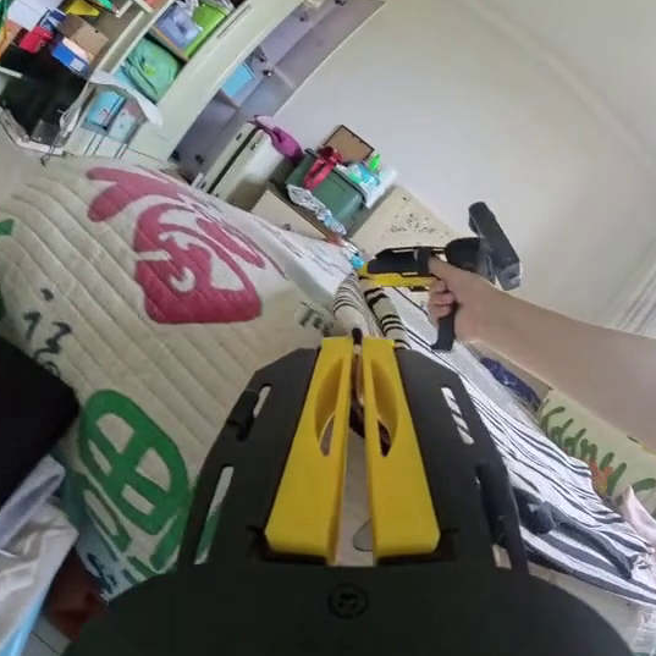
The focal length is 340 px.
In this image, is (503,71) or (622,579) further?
(503,71)

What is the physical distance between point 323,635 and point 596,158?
4.319 m

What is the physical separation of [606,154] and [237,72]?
4129 millimetres

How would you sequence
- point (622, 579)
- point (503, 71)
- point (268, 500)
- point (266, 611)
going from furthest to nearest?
1. point (503, 71)
2. point (622, 579)
3. point (268, 500)
4. point (266, 611)

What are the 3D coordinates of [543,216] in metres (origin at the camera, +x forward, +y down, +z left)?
(3.049, -1.181, -2.231)

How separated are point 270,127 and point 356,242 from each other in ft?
4.646

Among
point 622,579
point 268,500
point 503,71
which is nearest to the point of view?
point 268,500

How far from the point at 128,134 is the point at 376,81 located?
2544 mm

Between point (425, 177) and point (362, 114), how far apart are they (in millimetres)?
963

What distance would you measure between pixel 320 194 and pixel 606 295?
10.835 feet

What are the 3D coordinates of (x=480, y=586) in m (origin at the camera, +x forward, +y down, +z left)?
(0.044, 0.044, -0.025)

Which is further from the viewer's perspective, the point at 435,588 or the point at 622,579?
the point at 622,579

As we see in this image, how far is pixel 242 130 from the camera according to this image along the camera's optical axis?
298.5 cm

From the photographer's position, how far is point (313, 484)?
0.237ft

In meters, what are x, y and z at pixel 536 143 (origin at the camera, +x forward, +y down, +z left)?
(2.852, -1.939, -2.130)

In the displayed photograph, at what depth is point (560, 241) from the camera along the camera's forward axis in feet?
10.076

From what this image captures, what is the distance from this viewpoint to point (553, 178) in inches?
114.26

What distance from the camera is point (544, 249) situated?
3.149 metres

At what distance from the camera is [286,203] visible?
2793 mm

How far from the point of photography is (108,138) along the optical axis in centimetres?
246.3

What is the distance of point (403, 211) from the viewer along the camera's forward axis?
3.377 metres

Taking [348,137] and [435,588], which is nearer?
[435,588]

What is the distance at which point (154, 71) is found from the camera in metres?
2.331
